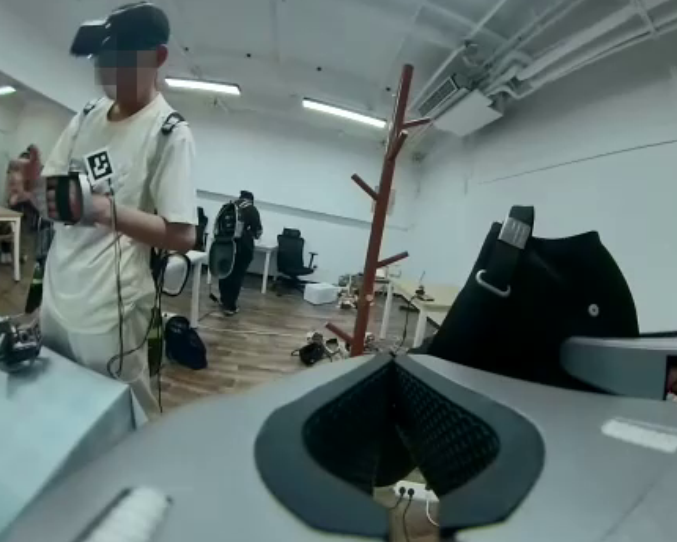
- greater camera distance (the surface at [238, 129], the surface at [536, 74]): The surface at [238, 129].
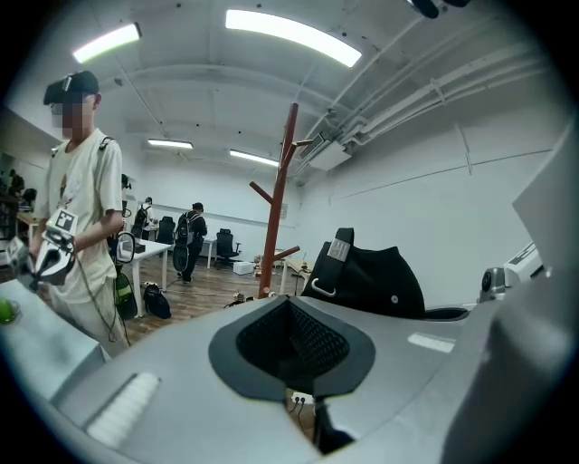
- greater camera distance (the surface at [223, 204], the surface at [402, 196]): The surface at [223, 204].
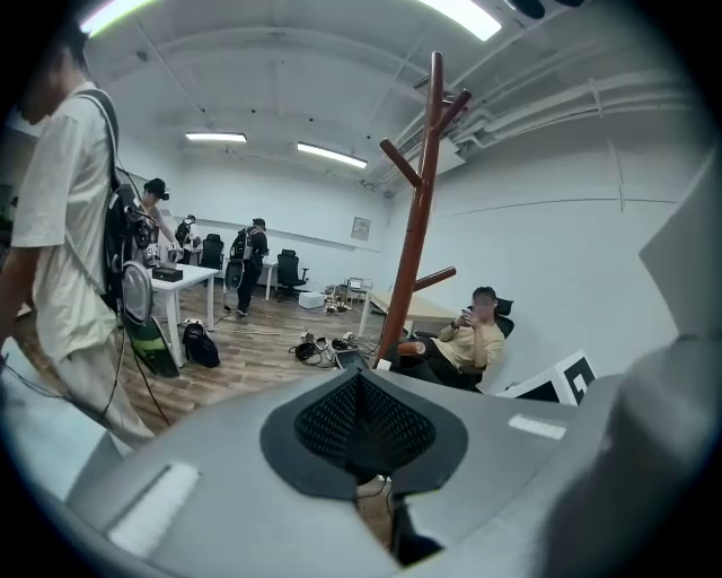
- greater camera distance (the surface at [491, 246], the surface at [358, 266]): The surface at [358, 266].
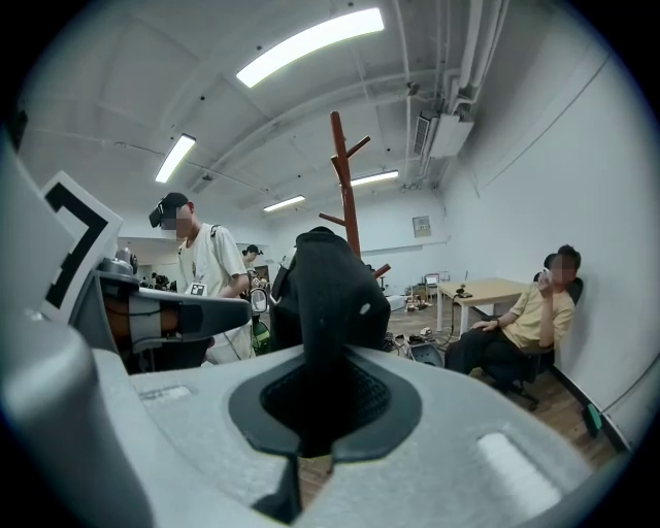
- greater camera distance (the surface at [287, 206], the surface at [408, 131]): The surface at [287, 206].
